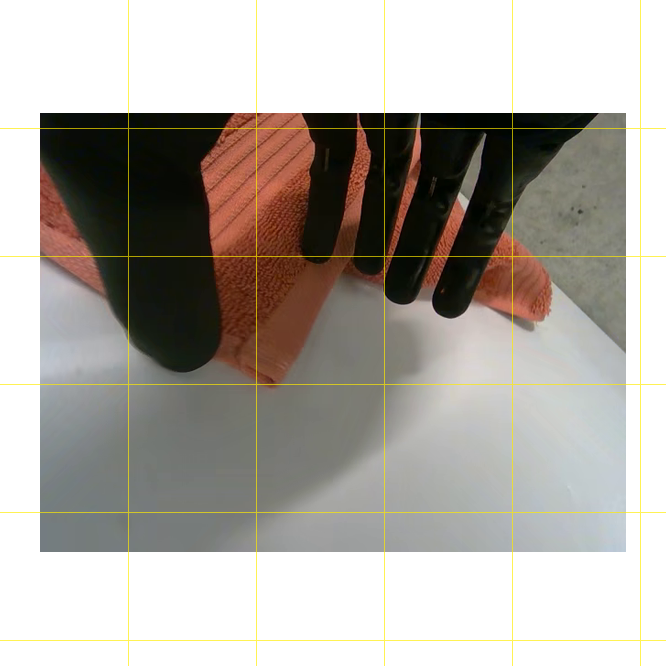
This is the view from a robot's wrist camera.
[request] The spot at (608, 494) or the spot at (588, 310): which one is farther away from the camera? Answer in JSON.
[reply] {"answer": "spot at (588, 310)"}
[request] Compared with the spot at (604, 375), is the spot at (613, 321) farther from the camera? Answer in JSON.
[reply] {"answer": true}
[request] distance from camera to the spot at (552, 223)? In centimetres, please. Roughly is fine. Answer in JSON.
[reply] {"answer_cm": 46}
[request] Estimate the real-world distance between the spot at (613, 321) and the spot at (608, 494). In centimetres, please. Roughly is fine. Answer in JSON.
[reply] {"answer_cm": 35}
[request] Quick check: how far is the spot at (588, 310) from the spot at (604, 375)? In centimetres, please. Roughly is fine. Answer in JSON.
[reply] {"answer_cm": 18}
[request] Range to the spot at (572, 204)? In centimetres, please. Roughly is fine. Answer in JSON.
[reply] {"answer_cm": 45}
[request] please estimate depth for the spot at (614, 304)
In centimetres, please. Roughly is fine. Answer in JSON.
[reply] {"answer_cm": 43}
